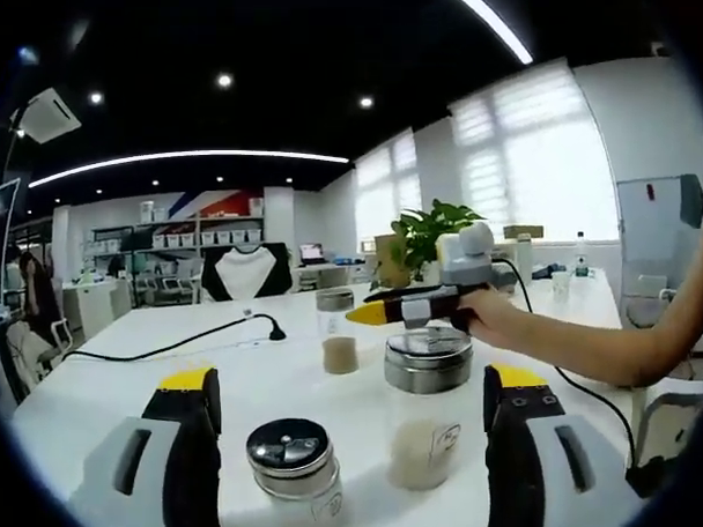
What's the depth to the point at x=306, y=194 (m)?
5.600 meters
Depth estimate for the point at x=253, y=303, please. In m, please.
0.905 meters
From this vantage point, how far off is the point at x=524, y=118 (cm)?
163.6 centimeters
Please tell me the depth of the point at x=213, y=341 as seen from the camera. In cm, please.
46.0 centimeters
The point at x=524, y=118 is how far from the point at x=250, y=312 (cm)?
273.4 centimeters
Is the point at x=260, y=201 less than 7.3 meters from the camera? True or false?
true
